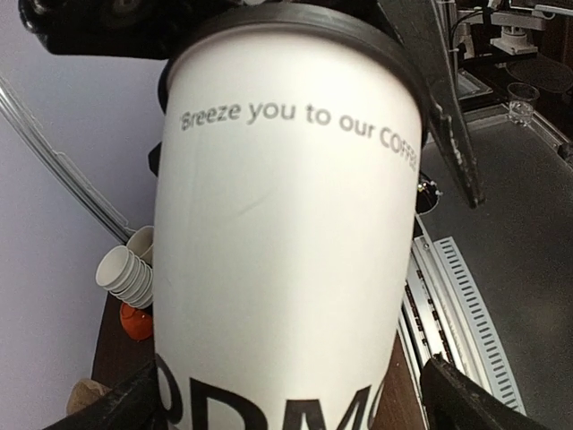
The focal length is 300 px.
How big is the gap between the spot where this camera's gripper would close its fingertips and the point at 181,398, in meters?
0.045

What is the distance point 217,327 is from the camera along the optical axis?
5.6cm

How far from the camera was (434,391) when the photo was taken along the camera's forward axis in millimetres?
80

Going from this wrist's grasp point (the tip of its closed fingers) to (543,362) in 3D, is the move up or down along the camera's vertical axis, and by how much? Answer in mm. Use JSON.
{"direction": "down", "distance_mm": 153}

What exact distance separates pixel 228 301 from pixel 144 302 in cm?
54.9

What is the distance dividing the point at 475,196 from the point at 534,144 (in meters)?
0.737

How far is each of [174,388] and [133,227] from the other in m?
0.942

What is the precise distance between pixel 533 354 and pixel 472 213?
11.42 inches

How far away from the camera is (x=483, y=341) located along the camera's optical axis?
14.63 inches

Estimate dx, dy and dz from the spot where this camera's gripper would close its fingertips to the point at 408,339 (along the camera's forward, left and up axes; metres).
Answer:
(0.328, -0.175, -0.128)

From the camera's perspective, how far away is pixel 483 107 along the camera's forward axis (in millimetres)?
705

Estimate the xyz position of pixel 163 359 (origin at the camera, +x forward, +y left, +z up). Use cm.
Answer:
(6.5, 3.3, -3.4)

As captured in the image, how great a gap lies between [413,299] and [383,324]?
0.446m

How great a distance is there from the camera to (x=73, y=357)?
0.535 metres

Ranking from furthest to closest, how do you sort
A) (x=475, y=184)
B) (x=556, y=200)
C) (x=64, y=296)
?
(x=64, y=296), (x=556, y=200), (x=475, y=184)

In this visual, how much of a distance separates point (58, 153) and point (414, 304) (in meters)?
0.917

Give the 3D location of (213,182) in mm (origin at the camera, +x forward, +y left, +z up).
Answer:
(57, 16, 8)

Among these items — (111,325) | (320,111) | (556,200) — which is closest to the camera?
(320,111)

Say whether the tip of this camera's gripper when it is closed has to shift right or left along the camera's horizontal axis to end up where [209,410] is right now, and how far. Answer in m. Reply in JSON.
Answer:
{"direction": "left", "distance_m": 0.020}

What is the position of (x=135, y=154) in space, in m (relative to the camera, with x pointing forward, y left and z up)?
(0.686, 0.410, 0.178)

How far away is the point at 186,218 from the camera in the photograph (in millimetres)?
60

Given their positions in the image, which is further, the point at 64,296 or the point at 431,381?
the point at 64,296

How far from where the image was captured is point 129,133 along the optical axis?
64.2 cm

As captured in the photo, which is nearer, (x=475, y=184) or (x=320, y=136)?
(x=320, y=136)

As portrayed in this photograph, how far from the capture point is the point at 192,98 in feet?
0.200

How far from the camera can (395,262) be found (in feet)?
0.217

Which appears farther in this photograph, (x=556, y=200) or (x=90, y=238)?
(x=90, y=238)
